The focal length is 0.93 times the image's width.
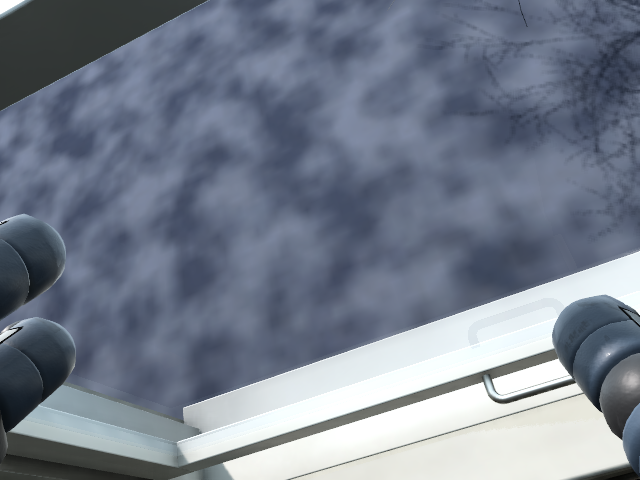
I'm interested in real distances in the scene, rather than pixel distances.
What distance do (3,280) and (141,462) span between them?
0.658 meters

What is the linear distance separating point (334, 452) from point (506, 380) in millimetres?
250

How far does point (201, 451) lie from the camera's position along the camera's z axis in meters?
0.738

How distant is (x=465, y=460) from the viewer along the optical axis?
74.9 cm

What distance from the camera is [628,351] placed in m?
0.108

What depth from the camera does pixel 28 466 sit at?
1.980ft

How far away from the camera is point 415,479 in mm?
762

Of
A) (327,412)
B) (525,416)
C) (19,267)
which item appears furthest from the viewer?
(525,416)

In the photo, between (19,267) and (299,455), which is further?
(299,455)

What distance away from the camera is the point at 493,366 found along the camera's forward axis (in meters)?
0.644

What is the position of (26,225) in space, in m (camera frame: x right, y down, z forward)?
(-0.055, -0.003, 0.112)

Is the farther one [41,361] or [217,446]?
[217,446]

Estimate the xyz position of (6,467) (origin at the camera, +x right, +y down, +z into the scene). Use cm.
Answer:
(-30.3, 22.0, 58.0)

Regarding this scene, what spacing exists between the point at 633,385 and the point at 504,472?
0.696 m

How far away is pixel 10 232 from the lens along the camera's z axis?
0.109 m

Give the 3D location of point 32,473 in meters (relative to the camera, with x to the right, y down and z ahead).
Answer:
(-0.290, 0.235, 0.605)

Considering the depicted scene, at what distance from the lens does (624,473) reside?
1071 millimetres

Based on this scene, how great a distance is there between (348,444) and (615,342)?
0.750m

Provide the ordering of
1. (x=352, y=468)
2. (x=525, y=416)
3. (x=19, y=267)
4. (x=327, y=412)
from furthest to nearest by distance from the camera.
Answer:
(x=352, y=468)
(x=525, y=416)
(x=327, y=412)
(x=19, y=267)

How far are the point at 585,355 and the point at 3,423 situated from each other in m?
0.109

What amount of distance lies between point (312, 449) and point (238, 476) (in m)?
0.119

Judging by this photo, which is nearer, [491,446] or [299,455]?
[491,446]

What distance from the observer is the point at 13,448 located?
22.48 inches
